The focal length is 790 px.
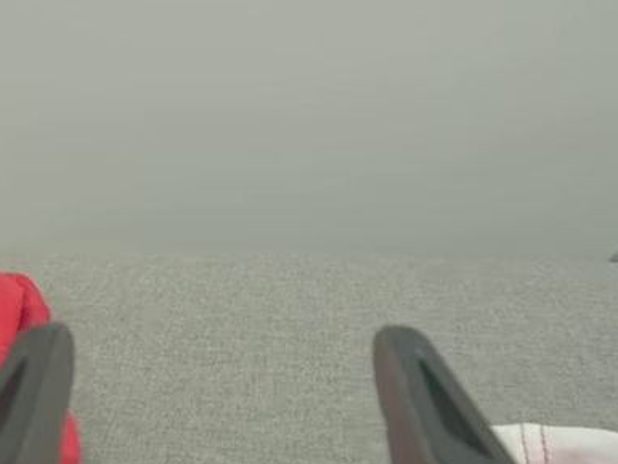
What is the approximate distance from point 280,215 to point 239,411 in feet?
1.454

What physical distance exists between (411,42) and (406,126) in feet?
0.225

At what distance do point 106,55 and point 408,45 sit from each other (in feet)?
0.824

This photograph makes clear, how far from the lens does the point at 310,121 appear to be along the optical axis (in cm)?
68.1

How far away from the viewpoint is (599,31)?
2.086 feet

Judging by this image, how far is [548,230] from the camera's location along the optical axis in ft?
2.325

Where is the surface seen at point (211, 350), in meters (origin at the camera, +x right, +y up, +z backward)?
(-0.041, -0.050, -0.325)

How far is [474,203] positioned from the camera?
0.703 m

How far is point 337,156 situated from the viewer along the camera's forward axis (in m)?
0.694

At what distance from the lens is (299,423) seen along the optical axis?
0.280 metres

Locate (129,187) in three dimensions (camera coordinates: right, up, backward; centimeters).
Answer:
(-16.6, 4.0, -72.1)

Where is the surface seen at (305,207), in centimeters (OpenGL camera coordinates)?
(-0.4, 2.0, -71.6)

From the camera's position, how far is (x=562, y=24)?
2.084ft

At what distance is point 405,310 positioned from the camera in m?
0.362

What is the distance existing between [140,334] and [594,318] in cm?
20.0

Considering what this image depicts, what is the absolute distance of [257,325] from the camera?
0.346 meters
